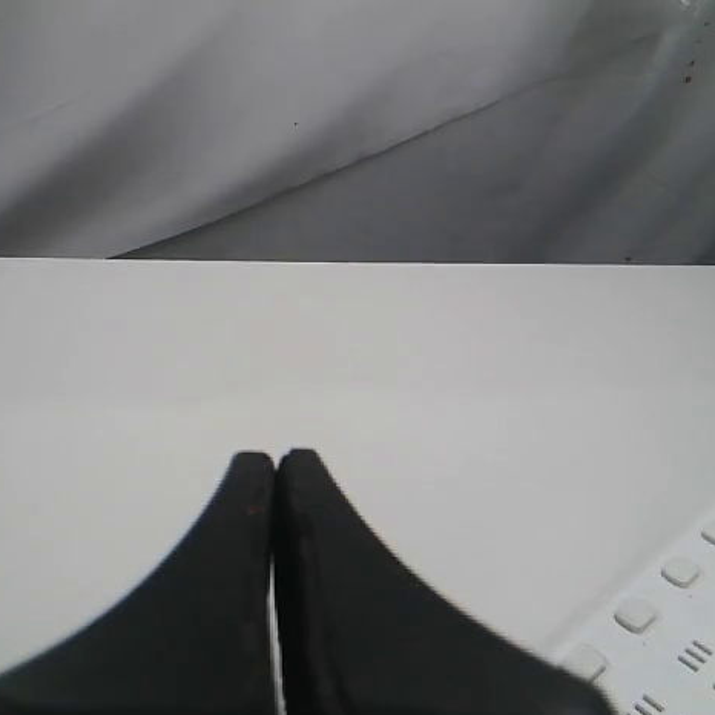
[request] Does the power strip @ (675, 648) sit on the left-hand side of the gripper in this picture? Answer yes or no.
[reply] no
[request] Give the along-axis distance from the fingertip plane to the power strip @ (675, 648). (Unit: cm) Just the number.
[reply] 14.1
